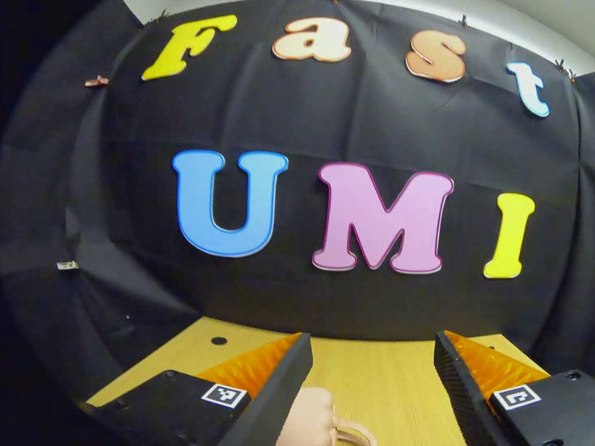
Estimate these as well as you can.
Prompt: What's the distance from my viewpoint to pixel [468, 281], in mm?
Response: 633 mm.

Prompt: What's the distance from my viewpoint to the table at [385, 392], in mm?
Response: 511 mm.

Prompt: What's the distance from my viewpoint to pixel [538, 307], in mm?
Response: 595 mm.

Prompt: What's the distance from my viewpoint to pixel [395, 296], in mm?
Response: 679 mm.

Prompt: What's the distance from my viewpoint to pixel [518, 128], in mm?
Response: 564 mm.

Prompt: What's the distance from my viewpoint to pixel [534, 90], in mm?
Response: 535 mm.

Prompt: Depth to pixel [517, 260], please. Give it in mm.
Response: 596 mm.

